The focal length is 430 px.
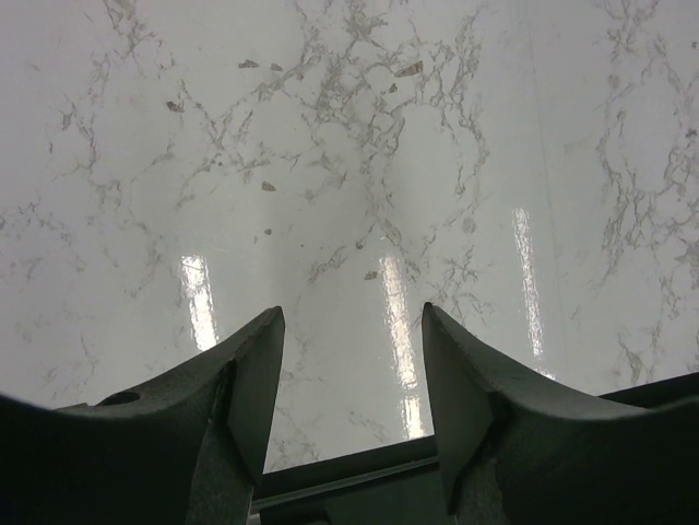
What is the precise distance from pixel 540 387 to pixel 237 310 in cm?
26.8

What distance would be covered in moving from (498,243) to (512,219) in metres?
0.024

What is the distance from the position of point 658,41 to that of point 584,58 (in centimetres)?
8.1

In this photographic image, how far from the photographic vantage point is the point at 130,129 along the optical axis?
0.300m

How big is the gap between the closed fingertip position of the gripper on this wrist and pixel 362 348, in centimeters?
19.6

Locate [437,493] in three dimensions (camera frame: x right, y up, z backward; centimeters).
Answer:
(6.8, -19.0, -35.2)

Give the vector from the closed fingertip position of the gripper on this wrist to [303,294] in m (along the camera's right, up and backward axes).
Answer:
(-0.039, -0.005, -0.179)

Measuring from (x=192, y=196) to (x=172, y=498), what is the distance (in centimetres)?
27.5

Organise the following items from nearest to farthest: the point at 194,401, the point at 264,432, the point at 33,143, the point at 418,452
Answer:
the point at 194,401 < the point at 264,432 < the point at 33,143 < the point at 418,452

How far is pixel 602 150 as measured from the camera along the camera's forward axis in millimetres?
381

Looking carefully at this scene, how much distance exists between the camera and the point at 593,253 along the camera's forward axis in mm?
381

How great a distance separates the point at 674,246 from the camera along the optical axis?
399 millimetres

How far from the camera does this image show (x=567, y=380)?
37.9 centimetres

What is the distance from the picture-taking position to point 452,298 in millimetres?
354

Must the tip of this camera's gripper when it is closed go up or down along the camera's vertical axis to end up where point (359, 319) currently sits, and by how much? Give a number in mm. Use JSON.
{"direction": "down", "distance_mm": 25}

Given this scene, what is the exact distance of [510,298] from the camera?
0.365 m

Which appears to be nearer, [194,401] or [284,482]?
[194,401]

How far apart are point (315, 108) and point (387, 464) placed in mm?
288

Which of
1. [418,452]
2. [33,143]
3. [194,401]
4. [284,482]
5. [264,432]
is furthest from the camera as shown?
[418,452]

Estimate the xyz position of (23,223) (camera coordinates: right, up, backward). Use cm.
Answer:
(-22.6, 2.7, -28.8)

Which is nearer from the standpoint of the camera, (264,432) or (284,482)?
(264,432)

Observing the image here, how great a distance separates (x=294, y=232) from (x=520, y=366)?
25.3 cm

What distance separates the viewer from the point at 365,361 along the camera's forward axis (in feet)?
1.115

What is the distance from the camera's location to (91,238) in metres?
0.297

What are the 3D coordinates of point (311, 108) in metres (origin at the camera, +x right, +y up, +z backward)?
(-0.034, 0.119, -0.327)

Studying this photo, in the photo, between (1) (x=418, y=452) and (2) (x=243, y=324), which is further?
(1) (x=418, y=452)

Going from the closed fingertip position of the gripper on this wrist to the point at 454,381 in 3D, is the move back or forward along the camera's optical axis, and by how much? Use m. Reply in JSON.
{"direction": "back", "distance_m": 0.048}
